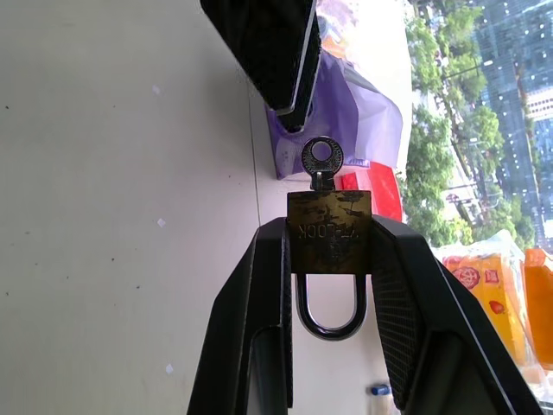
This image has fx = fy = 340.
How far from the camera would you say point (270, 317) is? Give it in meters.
0.061
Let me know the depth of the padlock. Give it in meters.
0.095
